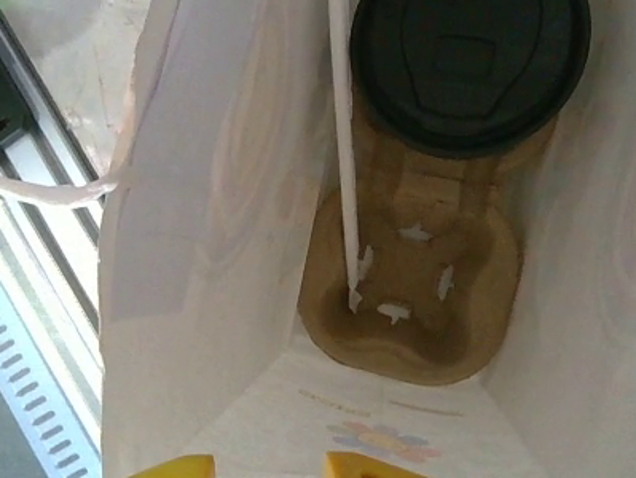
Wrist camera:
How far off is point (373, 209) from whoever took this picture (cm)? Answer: Roughly 35.4 cm from the viewpoint.
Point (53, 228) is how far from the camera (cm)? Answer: Around 40.0 cm.
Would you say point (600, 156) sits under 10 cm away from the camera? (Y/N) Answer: N
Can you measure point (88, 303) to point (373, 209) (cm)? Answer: Approximately 19.6 cm.
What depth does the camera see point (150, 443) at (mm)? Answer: I'd estimate 151 mm.
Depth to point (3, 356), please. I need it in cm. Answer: Roughly 40.4 cm.
